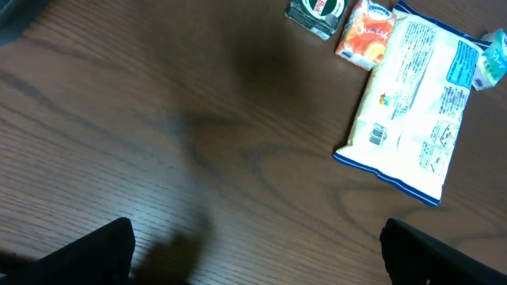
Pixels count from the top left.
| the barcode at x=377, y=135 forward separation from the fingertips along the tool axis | 198mm |
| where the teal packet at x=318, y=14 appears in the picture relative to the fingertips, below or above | Above |
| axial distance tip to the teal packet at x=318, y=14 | 255mm |
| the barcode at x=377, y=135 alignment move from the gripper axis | 141mm right, 50mm down |
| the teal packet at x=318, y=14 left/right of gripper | Right |
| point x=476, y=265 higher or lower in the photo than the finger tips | Lower |
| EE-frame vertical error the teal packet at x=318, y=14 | 76mm up |
